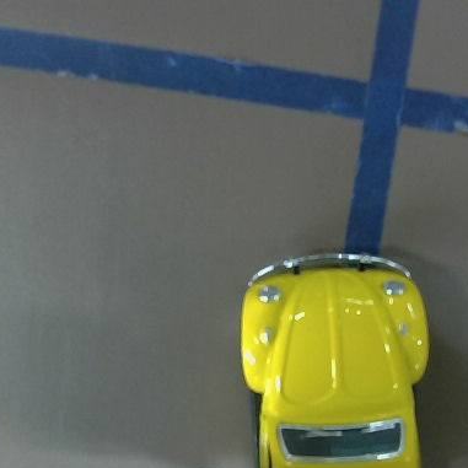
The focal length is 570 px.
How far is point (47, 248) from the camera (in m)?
0.16
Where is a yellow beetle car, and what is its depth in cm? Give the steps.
Location: (335, 347)
Edge pixels: (257, 421), (415, 421)
Size in pixels = 415 - 257 = 158 px
True size ≈ 3.7 cm
Distance from the camera = focal length · true size / size in pixels = 570 · 3.7 / 158 = 13.3 cm
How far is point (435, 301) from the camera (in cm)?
16.4
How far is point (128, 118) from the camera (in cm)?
15.4
